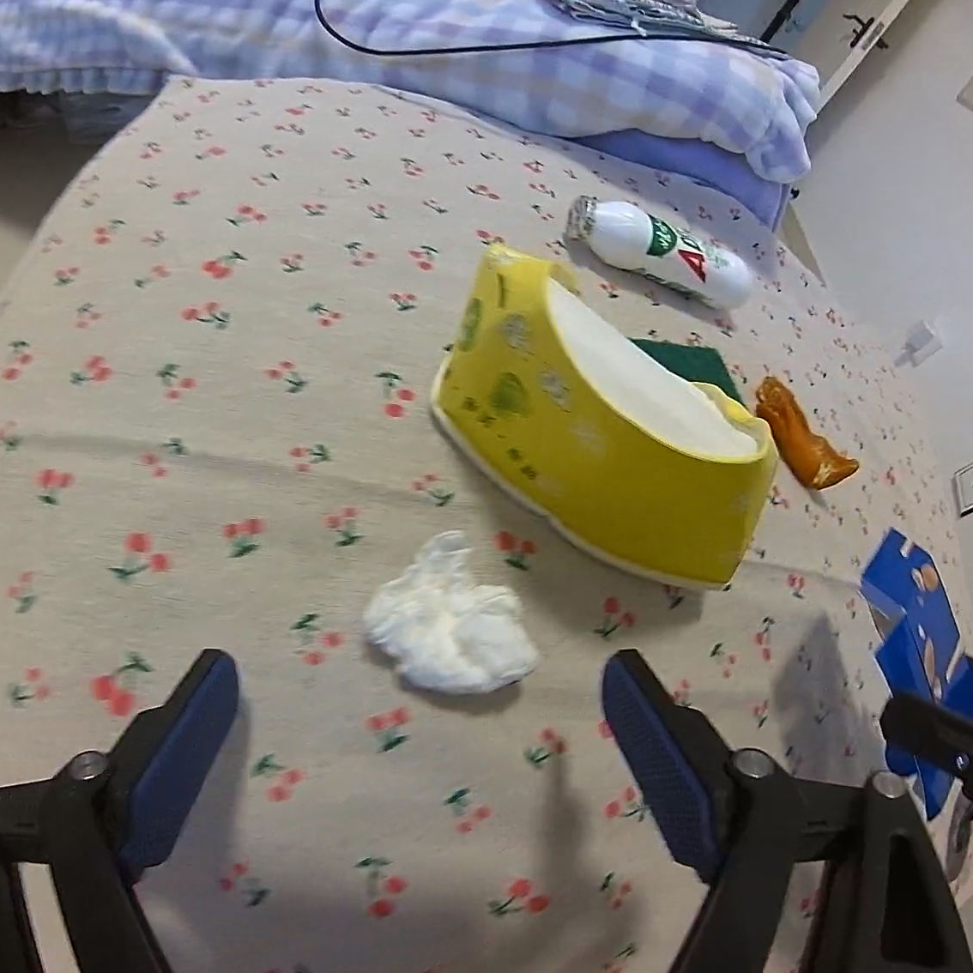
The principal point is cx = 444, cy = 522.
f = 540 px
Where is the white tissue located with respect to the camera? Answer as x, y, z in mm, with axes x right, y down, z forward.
(7, 31, 142)

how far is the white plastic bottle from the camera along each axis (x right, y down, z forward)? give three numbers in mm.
(103, -147, 235)

